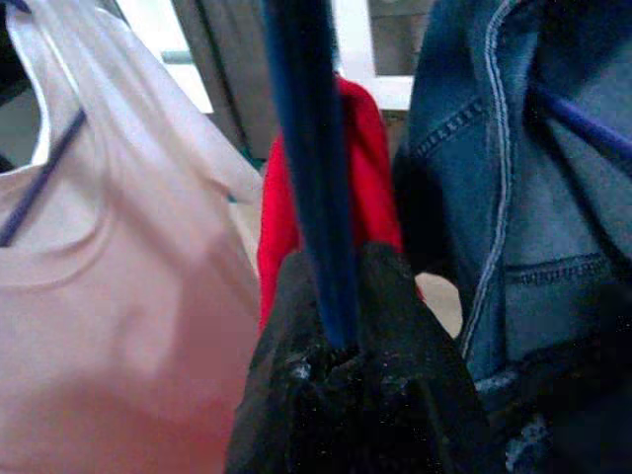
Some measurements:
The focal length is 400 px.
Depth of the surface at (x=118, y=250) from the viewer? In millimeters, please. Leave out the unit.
311
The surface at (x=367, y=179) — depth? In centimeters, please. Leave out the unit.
10.3
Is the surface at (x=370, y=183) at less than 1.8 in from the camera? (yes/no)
No
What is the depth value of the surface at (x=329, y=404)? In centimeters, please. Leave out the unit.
5.9
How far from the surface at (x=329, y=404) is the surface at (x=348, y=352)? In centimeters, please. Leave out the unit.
0.8
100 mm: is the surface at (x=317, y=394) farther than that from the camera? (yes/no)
No
